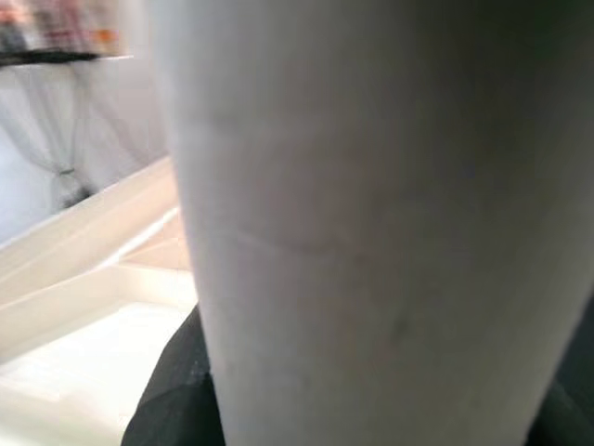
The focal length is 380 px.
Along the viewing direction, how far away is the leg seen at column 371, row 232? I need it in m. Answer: around 0.047m
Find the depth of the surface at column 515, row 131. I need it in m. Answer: around 0.042m
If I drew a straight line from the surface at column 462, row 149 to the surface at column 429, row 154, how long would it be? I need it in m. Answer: around 0.004m
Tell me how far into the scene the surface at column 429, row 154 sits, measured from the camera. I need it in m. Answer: around 0.043m
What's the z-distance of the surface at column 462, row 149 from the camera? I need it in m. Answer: around 0.042m
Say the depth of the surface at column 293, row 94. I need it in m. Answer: around 0.043m
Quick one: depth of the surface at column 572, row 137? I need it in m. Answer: around 0.045m
